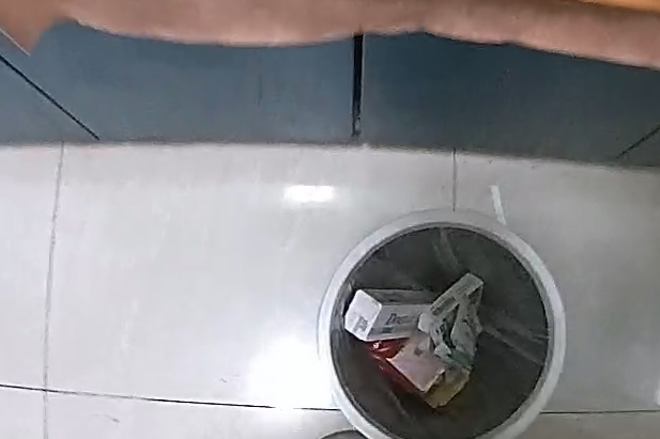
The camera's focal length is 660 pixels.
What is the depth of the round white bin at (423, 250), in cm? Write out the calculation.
Physical size ≈ 25.8 cm
Opposite edges: (363, 434), (520, 238)
Size in the image = sqrt((520 - 363)^2 + (434 - 238)^2) = 251 px
Distance = focal length * physical size / size in the image = 660 * 25.8 / 251 = 67.8 cm
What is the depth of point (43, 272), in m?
0.925
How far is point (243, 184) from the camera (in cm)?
93.3
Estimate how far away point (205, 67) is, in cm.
59.6
